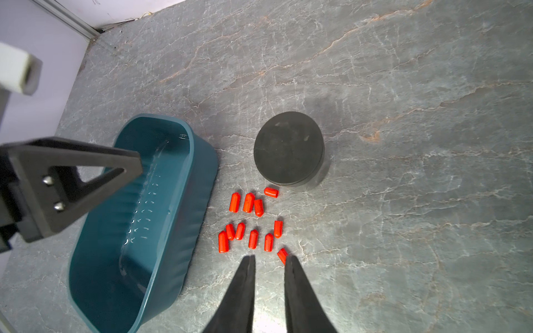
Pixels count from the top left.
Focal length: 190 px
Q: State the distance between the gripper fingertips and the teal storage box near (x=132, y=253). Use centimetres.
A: 31.1 centimetres.
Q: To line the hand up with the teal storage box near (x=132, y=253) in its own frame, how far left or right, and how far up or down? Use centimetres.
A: Left 22.0 centimetres; down 16.9 centimetres.
